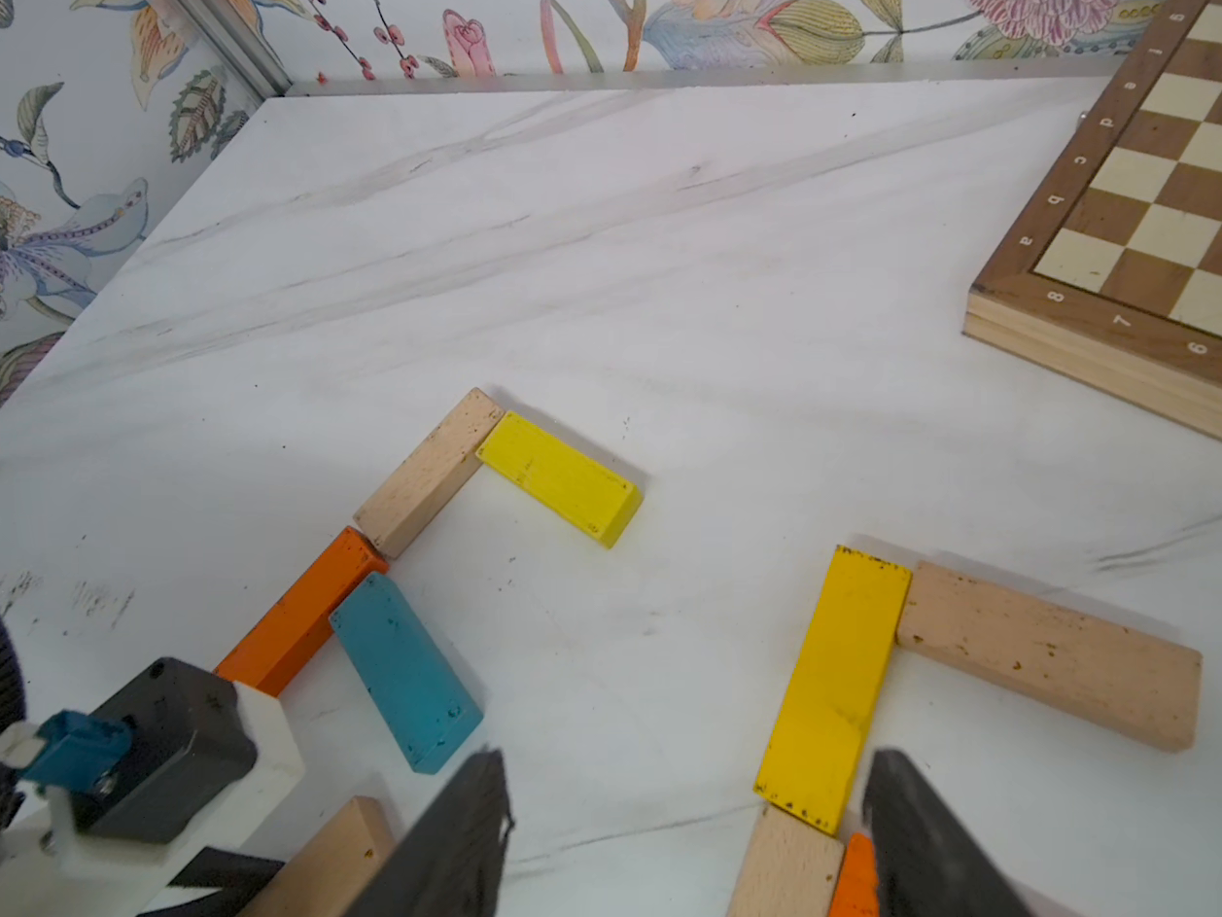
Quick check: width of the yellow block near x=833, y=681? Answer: Roughly 3.0 cm.
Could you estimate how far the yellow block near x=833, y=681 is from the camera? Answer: I'd say 23.7 cm.
